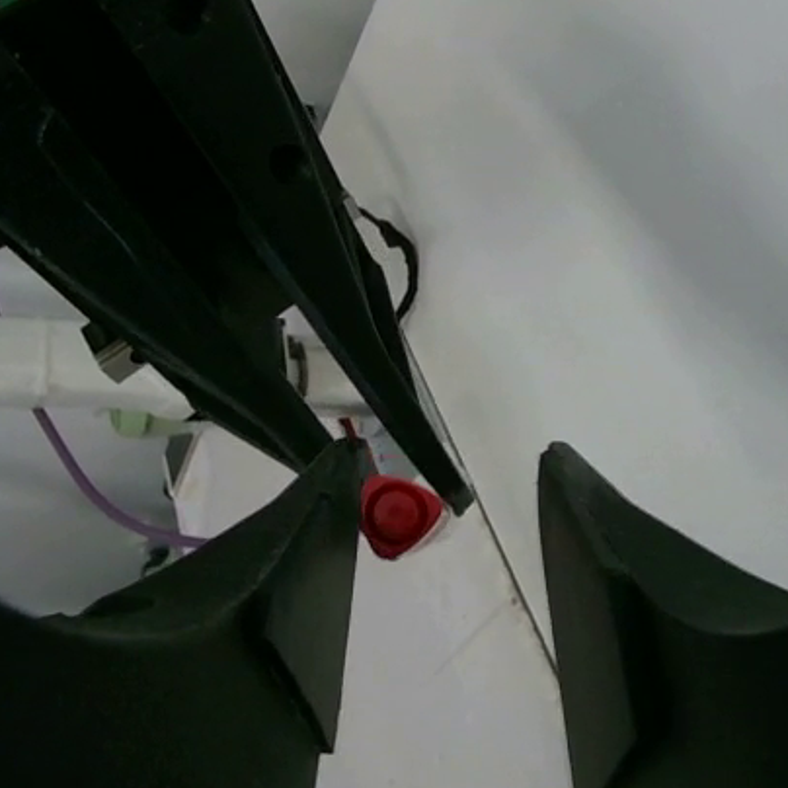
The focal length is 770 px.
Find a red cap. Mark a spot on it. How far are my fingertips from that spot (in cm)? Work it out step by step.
Where the fingertips would meet: at (450, 454), depth: about 14.9 cm
Red cap: at (400, 510), depth: about 16.0 cm
Ahead = object depth - fingertip depth = 16.0 - 14.9 = 1.1 cm
Right of the fingertips: about -1.0 cm
Down from the fingertips: about 1.3 cm
Total distance = sqrt(ahead^2 + right^2 + down^2) = sqrt(1.1^2 + (-1.0)^2 + 1.3^2) = 2.0 cm
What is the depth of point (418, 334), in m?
0.606
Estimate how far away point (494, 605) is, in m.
0.510
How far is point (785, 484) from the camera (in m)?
0.348
